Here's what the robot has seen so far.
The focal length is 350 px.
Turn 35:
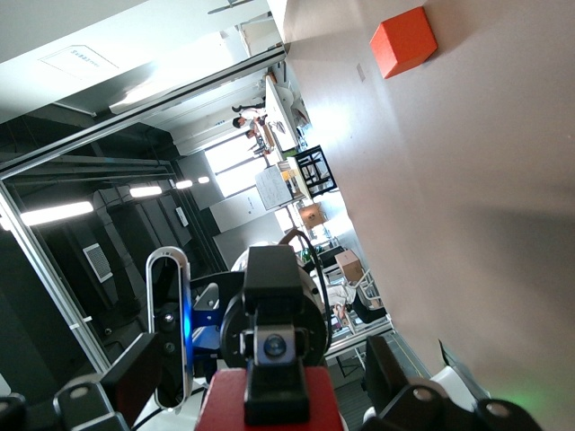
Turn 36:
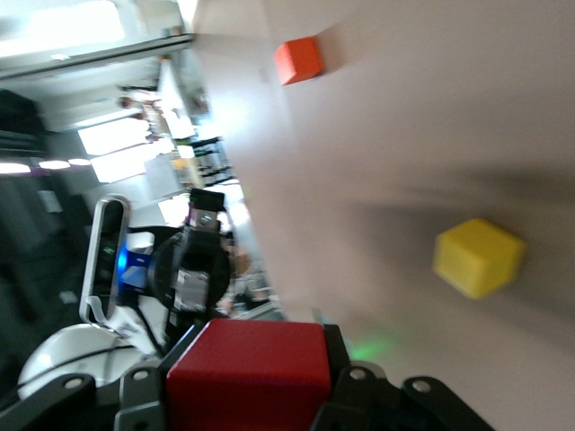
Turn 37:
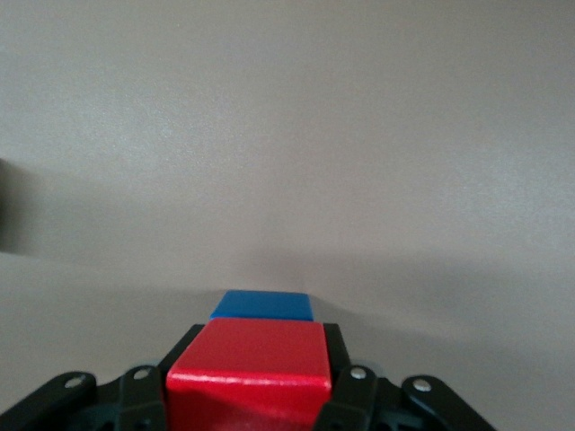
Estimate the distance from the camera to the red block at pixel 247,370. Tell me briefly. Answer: Maybe 110 mm.
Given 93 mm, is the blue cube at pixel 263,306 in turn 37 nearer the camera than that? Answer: No.
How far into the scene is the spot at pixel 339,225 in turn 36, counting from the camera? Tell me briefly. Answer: Looks like 651 mm.
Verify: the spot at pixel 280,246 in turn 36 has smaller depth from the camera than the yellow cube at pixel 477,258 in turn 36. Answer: No.
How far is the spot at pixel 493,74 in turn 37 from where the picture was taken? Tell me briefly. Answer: I'd say 204 mm.
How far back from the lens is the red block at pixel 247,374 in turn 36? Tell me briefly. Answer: It's roughly 109 mm from the lens.
